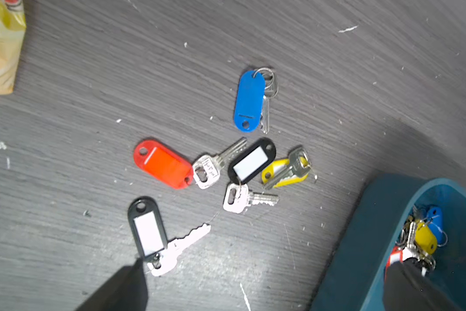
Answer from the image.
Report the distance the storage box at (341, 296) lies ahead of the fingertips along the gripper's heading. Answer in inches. 4.0 in in the pointing direction.
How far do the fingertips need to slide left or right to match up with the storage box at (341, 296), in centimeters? I'd say 7.3 cm to the right.
